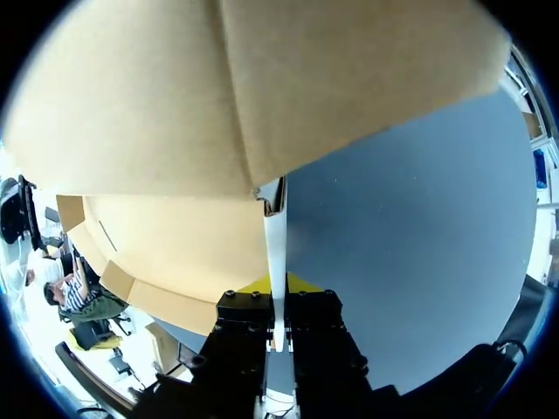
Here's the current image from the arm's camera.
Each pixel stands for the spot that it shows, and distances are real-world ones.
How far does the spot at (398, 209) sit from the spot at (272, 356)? ~24.8 centimetres.
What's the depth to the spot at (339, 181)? ~18.4 centimetres.
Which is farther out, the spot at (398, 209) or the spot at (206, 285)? The spot at (398, 209).
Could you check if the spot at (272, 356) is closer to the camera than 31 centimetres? Yep.
